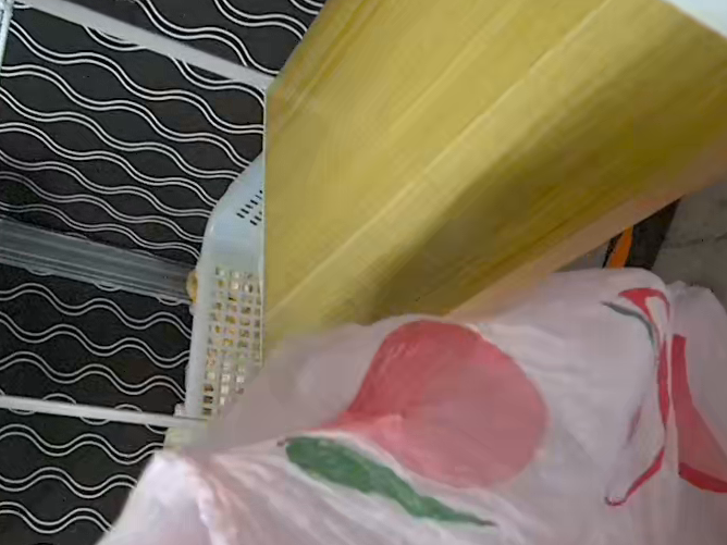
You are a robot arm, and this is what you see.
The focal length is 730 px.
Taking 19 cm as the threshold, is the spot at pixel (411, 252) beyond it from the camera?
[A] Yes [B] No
A
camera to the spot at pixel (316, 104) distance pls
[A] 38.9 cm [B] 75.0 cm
A
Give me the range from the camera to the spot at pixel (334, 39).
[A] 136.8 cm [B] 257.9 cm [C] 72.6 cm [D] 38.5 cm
D
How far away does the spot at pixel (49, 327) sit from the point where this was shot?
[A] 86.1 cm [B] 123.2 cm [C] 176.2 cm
A
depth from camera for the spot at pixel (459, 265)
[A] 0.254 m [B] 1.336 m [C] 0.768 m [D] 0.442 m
A
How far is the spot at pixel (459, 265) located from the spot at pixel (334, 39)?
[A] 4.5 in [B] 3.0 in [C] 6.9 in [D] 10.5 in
C
